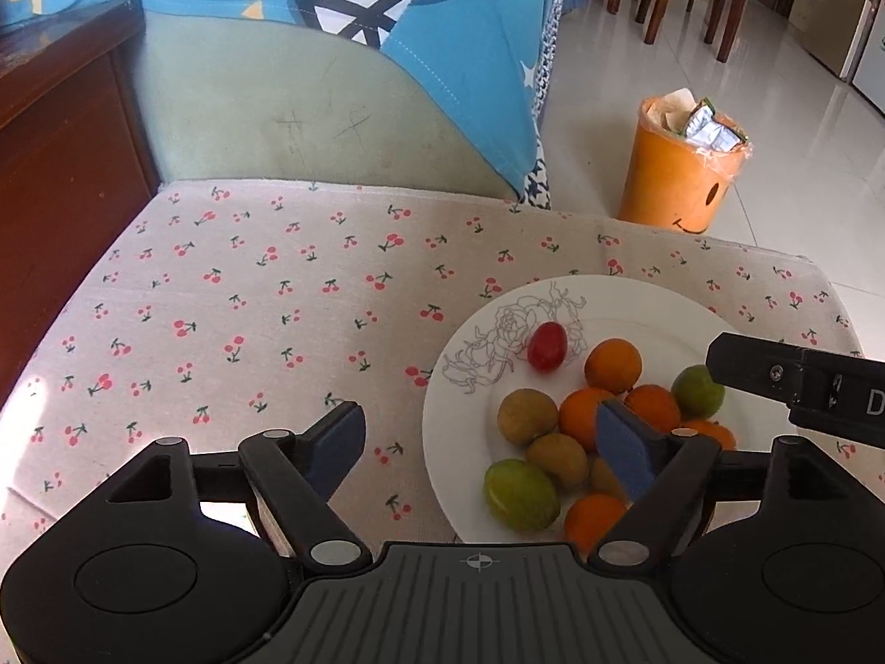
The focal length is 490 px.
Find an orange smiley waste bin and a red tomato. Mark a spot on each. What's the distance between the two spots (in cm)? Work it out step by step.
Orange smiley waste bin: at (678, 165), depth ≈ 69.8 cm
Red tomato: at (546, 346), depth ≈ 26.4 cm
Gap across the image ≈ 34.9 cm
Depth gap = 69.8 − 26.4 = 43.4 cm
Distance = √(gap across the image² + depth gap²) = √(34.9² + 43.4²) = 55.7 cm
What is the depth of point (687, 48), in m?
1.883
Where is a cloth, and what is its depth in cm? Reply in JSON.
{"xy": [217, 309], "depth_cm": 28.2}
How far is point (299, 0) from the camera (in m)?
0.260
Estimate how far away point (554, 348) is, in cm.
26.4
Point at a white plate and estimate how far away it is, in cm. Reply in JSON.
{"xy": [652, 306], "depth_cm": 30.0}
